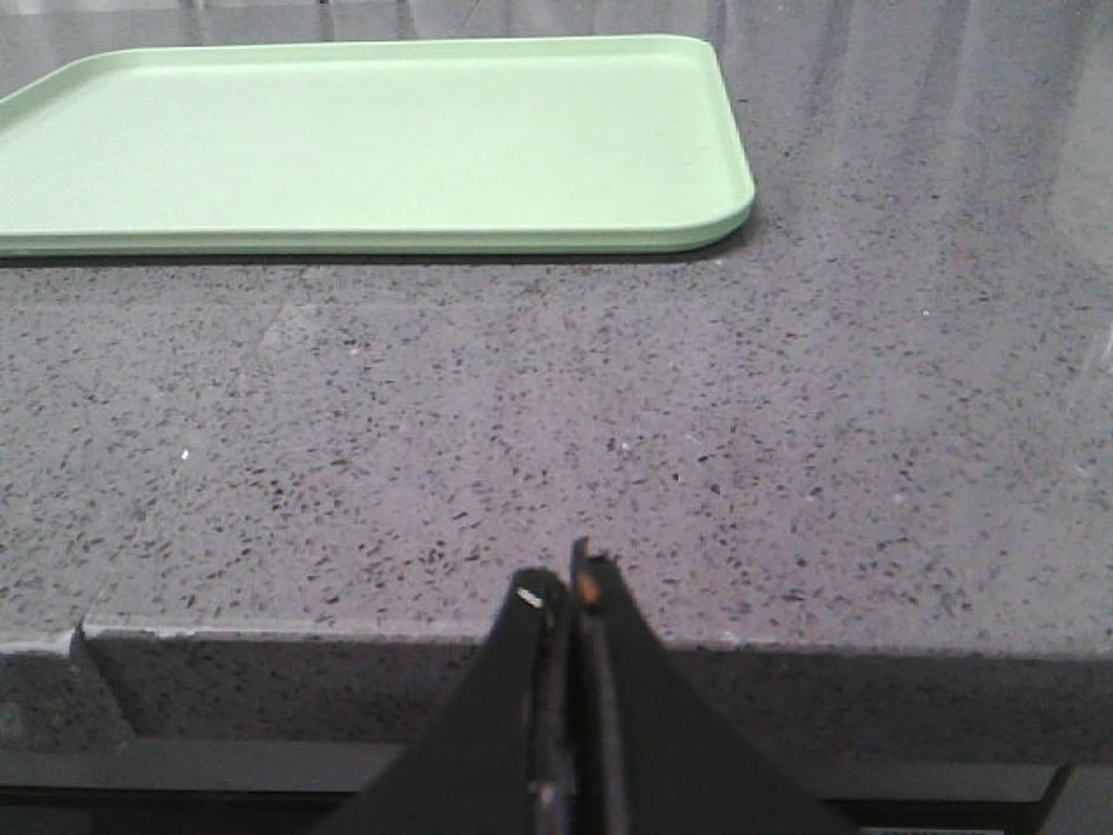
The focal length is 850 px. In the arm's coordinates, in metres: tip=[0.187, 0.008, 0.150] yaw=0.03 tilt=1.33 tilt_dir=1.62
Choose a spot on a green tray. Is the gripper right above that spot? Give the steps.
Green tray: at (550, 143)
Going straight down, the gripper lands at: (594, 822)
Error right in the picture ≈ -0.008 m
Error up in the picture ≈ 0.316 m
Picture right, in the arm's axes = (cos(yaw), sin(yaw)) = (cos(0.03), sin(0.03)) = (1.000, 0.030)
Picture up, in the arm's axes = (-sin(yaw), cos(yaw)) = (-0.030, 1.000)
Move = error right * picture right + error up * picture up = -0.008 * (1.000, 0.030) + 0.316 * (-0.030, 1.000) = (-0.017, 0.316) m
Goal = tip + move = (0.187, 0.008) + (-0.017, 0.316) = (0.170, 0.324) m
Length of the move = sqrt((-0.017)^2 + 0.316^2) = 0.316 m
Lined up (within 0.02 m)? 0.316 >= 0.02, so no
